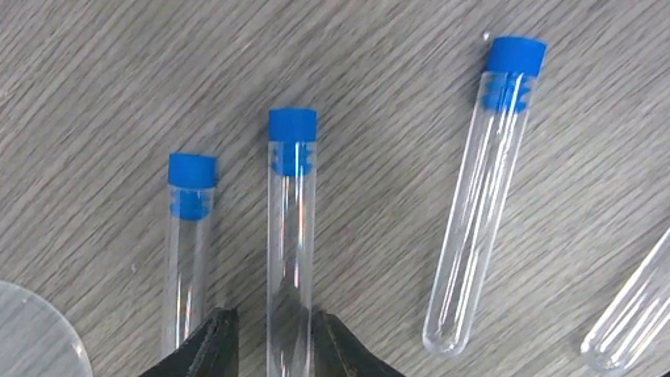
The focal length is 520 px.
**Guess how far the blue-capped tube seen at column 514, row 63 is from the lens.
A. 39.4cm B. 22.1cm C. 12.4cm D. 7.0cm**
C. 12.4cm

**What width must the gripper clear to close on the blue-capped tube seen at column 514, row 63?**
1.3cm

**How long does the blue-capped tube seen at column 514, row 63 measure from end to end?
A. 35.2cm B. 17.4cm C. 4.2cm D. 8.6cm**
D. 8.6cm

